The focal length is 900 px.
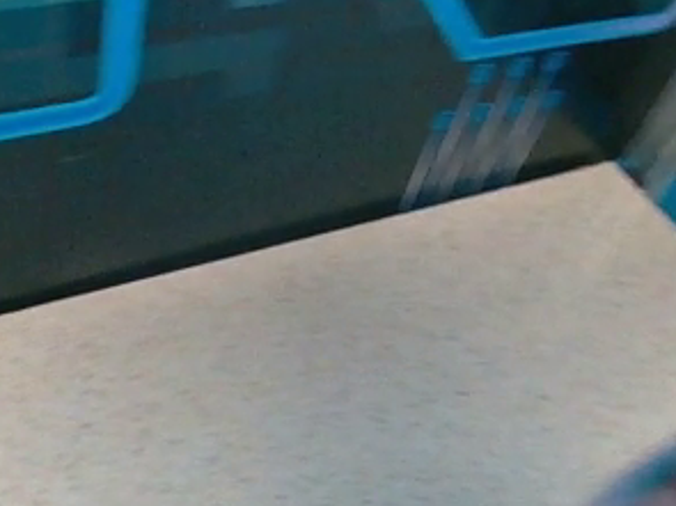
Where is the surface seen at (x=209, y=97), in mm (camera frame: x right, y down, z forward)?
(-77, -93, 531)

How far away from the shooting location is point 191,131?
21.38 inches

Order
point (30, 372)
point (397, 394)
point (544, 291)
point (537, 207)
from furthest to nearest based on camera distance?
point (537, 207), point (544, 291), point (397, 394), point (30, 372)

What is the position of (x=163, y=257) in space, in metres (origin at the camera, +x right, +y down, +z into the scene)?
(-0.122, 0.003, 0.615)

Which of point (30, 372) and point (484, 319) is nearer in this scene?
point (30, 372)

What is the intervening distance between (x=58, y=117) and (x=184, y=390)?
189mm

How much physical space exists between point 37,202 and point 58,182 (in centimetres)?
1.8

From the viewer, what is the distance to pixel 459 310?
0.674 m

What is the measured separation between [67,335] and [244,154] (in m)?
0.164

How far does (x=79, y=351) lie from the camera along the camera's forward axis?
555mm

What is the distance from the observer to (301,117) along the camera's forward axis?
0.589 m

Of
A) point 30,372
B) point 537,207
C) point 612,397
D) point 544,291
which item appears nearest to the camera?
point 30,372

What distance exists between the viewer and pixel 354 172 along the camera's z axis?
666mm

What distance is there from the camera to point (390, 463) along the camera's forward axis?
1.858 feet

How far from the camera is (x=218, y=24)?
0.494 m

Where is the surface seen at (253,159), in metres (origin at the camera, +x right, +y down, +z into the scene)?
(-0.057, -0.062, 0.593)

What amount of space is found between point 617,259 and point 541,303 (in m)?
0.099

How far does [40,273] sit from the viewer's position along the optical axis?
55.7 cm

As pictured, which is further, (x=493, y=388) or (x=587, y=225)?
(x=587, y=225)

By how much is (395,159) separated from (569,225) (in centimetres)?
18.3

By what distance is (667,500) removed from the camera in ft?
0.784

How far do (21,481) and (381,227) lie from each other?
34.3cm

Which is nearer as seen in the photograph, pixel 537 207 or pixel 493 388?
pixel 493 388
